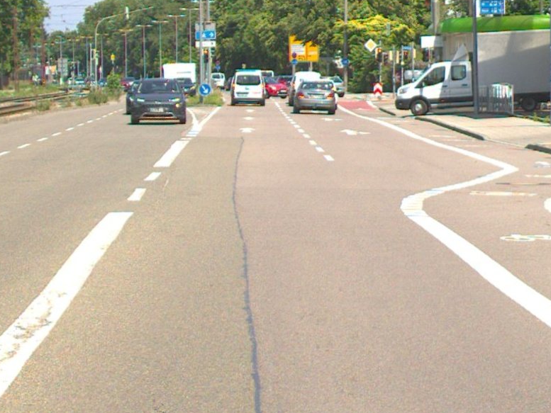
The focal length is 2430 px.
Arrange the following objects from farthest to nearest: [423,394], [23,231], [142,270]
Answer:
1. [23,231]
2. [142,270]
3. [423,394]

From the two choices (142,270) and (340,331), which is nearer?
(340,331)

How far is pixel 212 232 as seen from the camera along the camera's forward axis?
22534 mm

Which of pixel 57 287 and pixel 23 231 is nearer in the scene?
pixel 57 287

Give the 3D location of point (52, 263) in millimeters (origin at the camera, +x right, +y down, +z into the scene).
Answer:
(-1742, 439, 19110)

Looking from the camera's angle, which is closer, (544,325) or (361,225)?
(544,325)

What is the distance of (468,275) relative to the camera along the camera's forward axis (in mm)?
18147

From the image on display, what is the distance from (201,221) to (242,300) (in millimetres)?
7733

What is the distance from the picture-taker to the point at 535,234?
22.8 metres

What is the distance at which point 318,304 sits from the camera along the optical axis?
15.8m

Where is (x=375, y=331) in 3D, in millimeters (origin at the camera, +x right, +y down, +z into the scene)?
(589, 730, 14345)

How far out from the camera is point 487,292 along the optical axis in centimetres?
1691

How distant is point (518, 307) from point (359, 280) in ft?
6.57

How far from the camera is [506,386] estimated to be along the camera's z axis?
38.7 feet

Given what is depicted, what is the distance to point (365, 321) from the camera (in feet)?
48.8

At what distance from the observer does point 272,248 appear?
814 inches

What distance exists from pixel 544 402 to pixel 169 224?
12446 mm

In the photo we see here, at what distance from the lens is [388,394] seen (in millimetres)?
11500

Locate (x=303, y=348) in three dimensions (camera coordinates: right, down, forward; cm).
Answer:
(16, 77, 1336)

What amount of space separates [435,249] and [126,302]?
17.0 feet

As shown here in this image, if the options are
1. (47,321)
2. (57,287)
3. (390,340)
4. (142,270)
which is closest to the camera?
(390,340)

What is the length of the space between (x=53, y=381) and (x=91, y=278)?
5.68 metres

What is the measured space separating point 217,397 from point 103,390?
0.60 m
